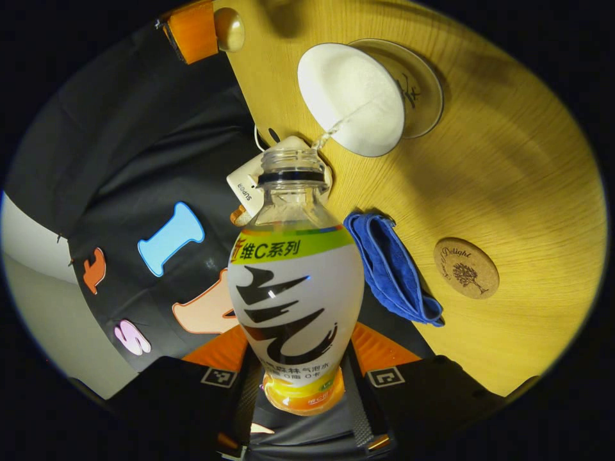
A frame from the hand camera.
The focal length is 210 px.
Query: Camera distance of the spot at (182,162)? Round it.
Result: 61 centimeters
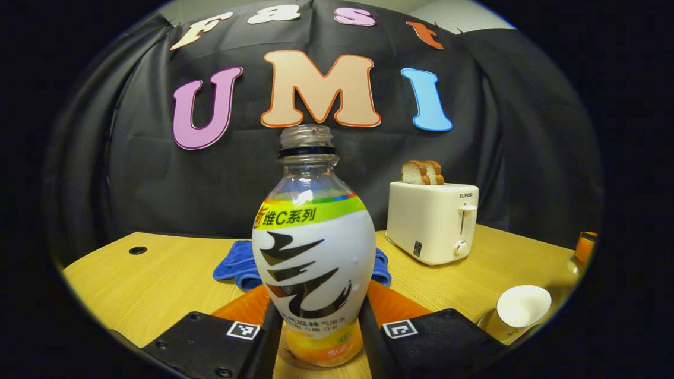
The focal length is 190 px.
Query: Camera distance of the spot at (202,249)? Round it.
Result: 36 centimeters
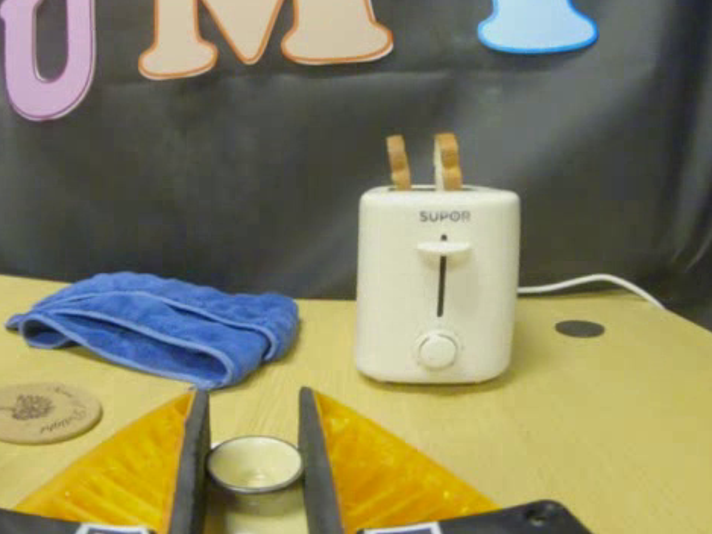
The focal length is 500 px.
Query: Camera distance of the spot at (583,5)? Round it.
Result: 58 centimeters
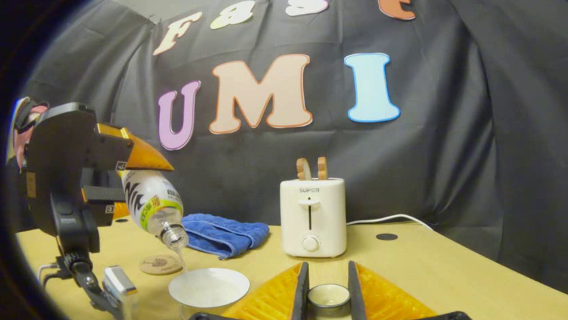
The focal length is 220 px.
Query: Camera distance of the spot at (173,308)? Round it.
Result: 20 centimeters
